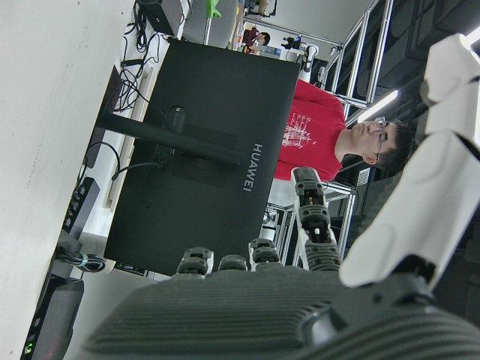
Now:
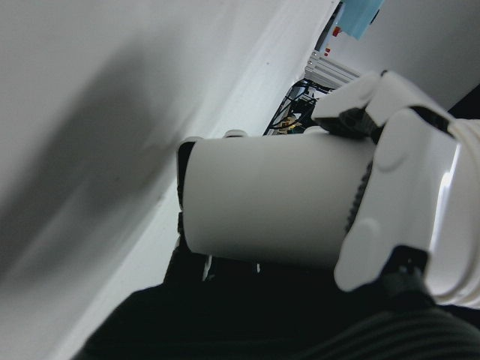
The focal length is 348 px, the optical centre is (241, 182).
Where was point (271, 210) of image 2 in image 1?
out of view
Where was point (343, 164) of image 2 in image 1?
out of view
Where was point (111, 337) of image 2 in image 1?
on the gripper
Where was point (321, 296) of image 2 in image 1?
on the gripper
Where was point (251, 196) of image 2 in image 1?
out of view
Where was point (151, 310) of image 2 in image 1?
on the gripper
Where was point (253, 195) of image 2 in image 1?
out of view
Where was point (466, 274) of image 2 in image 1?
out of view
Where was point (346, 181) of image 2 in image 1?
out of view
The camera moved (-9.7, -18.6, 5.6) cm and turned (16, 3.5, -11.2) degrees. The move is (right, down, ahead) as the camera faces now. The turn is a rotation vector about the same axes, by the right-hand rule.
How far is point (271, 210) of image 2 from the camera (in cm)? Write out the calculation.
Match in image 1: out of view, so can't triangulate
Estimated depth ~ 13.3 cm
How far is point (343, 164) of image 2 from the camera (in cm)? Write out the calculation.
Match in image 1: out of view, so can't triangulate
Estimated depth ~ 13.0 cm
